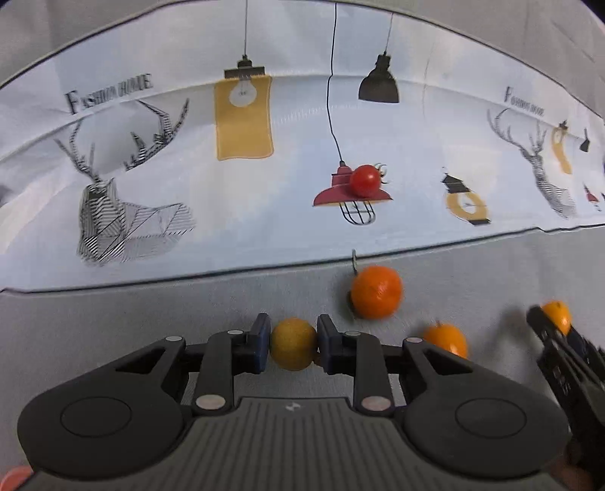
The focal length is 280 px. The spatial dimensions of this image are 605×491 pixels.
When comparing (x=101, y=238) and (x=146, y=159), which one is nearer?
(x=101, y=238)

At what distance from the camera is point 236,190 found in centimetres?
25.9

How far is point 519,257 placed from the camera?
0.24 m

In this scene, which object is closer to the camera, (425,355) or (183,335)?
(425,355)

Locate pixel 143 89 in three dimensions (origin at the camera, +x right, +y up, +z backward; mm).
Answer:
(-152, 162, -215)

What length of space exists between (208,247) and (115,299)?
9.3 centimetres

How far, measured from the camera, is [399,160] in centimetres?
29.6

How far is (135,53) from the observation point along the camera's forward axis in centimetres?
18.6

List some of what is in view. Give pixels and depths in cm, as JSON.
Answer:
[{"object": "deep orange mandarin", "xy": [376, 292], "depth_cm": 18.5}, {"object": "pale printed cloth", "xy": [287, 159], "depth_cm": 28.2}, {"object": "red tomato", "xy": [364, 180], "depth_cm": 25.6}, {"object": "smaller orange fruit", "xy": [445, 340], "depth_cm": 17.0}]

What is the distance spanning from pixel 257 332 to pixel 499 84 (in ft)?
1.59

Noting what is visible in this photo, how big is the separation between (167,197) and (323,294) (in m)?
0.17

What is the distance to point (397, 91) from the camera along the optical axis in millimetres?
304

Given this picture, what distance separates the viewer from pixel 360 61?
0.27 m

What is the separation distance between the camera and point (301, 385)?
0.18 meters

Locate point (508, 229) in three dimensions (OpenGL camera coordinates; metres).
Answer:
(0.251, 0.027, -0.264)

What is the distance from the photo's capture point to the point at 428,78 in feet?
0.96

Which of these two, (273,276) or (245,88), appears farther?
(245,88)

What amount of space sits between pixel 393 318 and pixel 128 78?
33.0 centimetres
